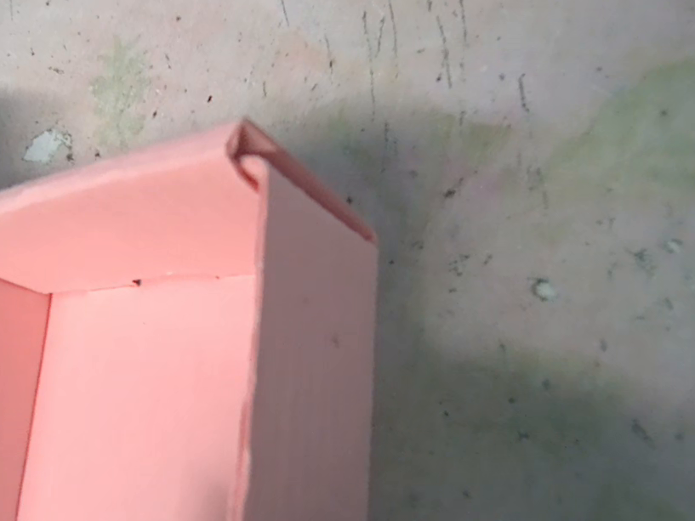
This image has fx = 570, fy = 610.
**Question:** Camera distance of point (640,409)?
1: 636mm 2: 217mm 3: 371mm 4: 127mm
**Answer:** 4

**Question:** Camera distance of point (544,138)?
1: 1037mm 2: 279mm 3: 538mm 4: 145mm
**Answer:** 4

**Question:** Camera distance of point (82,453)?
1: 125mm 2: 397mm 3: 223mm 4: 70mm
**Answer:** 1

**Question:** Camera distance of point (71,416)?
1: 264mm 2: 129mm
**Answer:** 2

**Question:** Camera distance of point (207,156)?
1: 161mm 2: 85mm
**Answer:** 2

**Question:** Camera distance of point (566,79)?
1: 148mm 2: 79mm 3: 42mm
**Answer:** 1

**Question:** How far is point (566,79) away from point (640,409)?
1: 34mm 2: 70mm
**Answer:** 2

